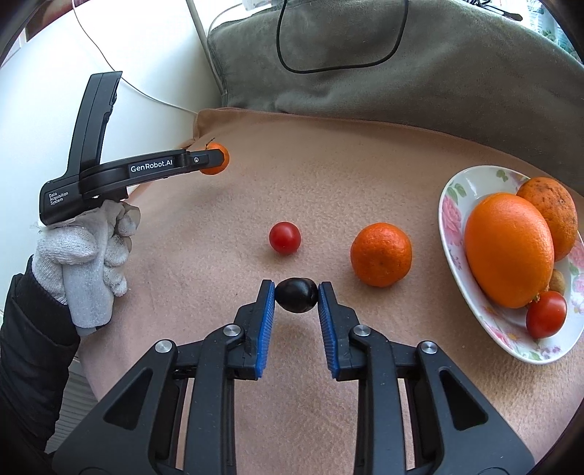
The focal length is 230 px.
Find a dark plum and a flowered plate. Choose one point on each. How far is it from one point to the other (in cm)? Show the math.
Dark plum: pixel (296, 294), depth ≈ 11.6 cm
Flowered plate: pixel (452, 205), depth ≈ 13.8 cm
Gap across the image ≈ 12.9 cm
Depth gap = 13.8 - 11.6 = 2.2 cm
Straight-line distance = sqrt(gap across the image^2 + depth gap^2) = sqrt(12.9^2 + 2.2^2) = 13.1 cm
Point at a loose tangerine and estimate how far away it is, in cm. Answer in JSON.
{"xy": [381, 254], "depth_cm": 12.3}
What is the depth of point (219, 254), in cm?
19.1
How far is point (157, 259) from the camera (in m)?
0.203
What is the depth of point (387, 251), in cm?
12.1
